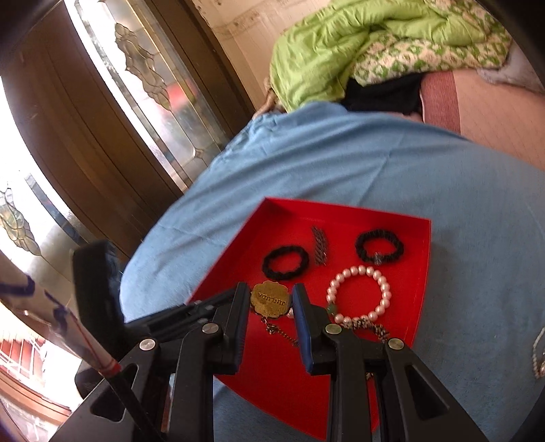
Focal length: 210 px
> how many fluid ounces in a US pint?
There are 16 US fluid ounces in a US pint.
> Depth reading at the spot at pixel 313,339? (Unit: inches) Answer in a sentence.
The camera is 2.9 inches from the spot at pixel 313,339.
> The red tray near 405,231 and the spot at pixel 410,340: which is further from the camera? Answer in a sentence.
My answer is the red tray near 405,231.
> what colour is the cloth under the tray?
Blue
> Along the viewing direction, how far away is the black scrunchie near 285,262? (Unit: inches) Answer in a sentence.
It's roughly 10.2 inches from the lens.
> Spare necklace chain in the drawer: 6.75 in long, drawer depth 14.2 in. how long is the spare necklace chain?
6.75 in
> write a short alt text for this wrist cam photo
A black gripper holds a round gold piece over a red tray of bracelets and other jewelry.
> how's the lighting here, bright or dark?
Bright, with glare on the left
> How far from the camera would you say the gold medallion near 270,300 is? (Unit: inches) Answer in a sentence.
It's 4.4 inches away.
